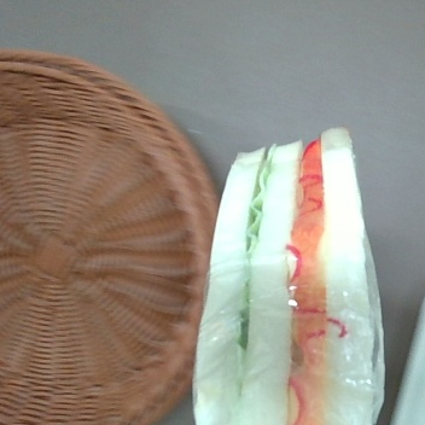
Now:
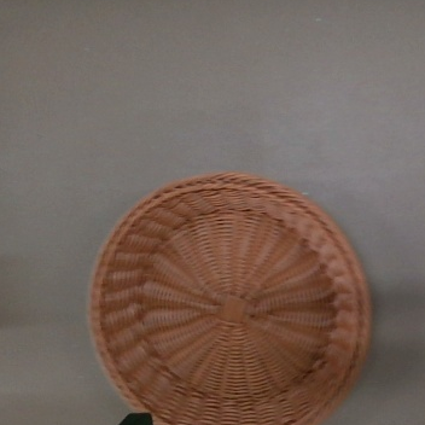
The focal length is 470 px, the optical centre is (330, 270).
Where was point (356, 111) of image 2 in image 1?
[291, 42]
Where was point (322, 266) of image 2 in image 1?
[189, 234]
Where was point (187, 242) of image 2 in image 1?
[16, 148]
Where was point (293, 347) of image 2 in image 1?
[124, 330]
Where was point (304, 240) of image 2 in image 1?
[174, 193]
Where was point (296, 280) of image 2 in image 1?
[149, 242]
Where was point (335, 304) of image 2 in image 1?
[191, 289]
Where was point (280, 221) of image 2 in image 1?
[148, 157]
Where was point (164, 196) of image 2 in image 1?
out of view
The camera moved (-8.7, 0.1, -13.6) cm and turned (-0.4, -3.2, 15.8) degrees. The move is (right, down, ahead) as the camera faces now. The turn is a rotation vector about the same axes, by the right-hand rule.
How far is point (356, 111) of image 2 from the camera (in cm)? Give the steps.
Same point in image 1: (291, 42)
Lens distortion: small
Corrected for the turn = (291, 42) rotated by (0.4, 3.2, -15.8) degrees = (256, 55)
Parallax in x = 256 - 356 = -100 px
Pixels from centre = 256 - 330 = -74 px
Depth = (focal length · move right - pixels from centre · move ahead) / parallax = (470 · (-8.7) - (-74) · (-13.6)) / (-100) = (-4089 - 1006.4) / (-100) = -5095.4 / (-100) = 51.0 cm
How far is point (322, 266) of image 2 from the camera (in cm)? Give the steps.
Same point in image 1: (189, 234)
Lens distortion: small
Corrected for the turn = (189, 234) rotated by (0.4, 3.2, -15.8) degrees = (212, 267)
Parallax in x = 212 - 322 = -110 px
Pixels from centre = 212 - 330 = -118 px
Depth = (focal length · move right - pixels from centre · move ahead) / parallax = (470 · (-8.7) - (-118) · (-13.6)) / (-110) = (-4089 - 1604.8) / (-110) = -5693.8 / (-110) = 51.8 cm
